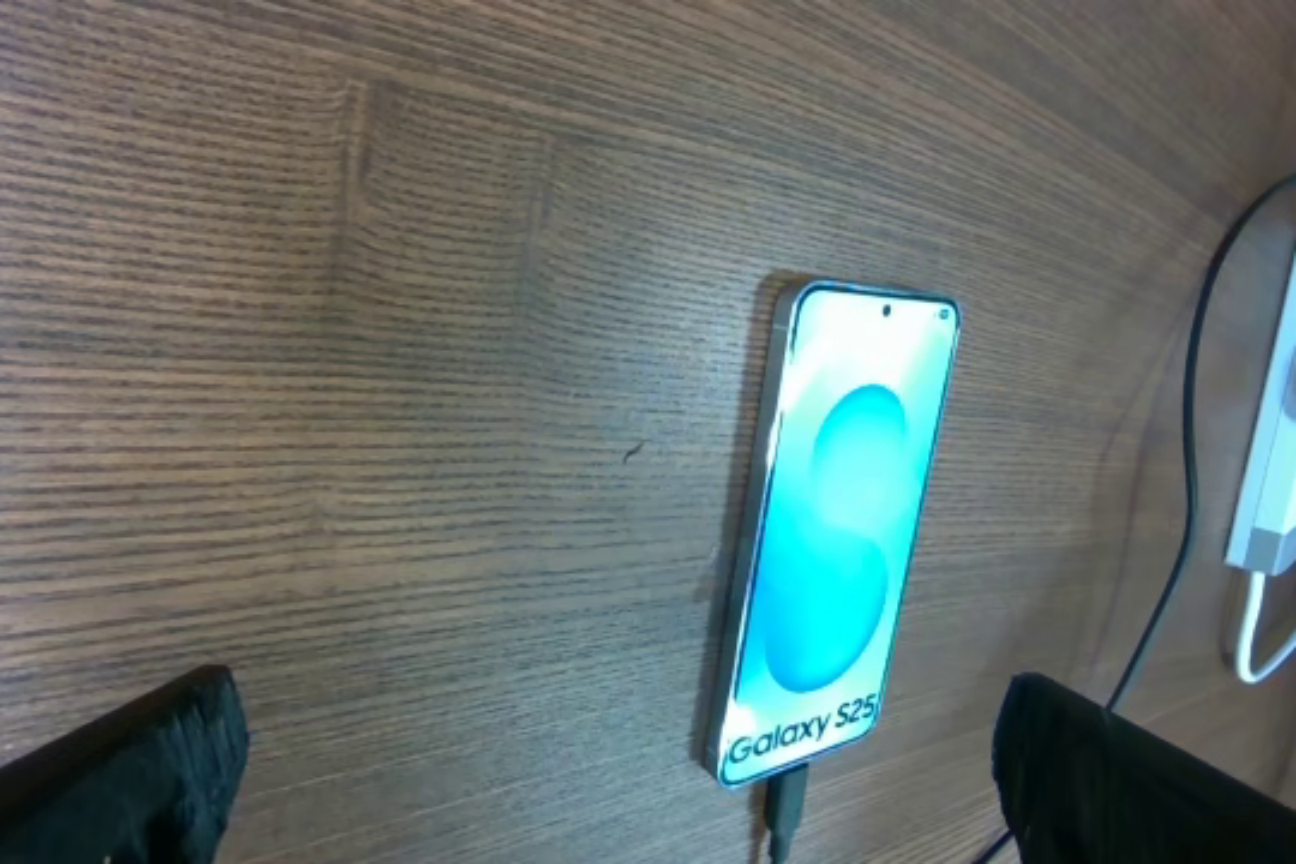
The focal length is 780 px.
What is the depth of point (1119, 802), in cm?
7.3
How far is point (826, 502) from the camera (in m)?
0.216
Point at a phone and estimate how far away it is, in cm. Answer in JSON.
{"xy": [862, 339], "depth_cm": 20.7}
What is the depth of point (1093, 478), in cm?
33.3
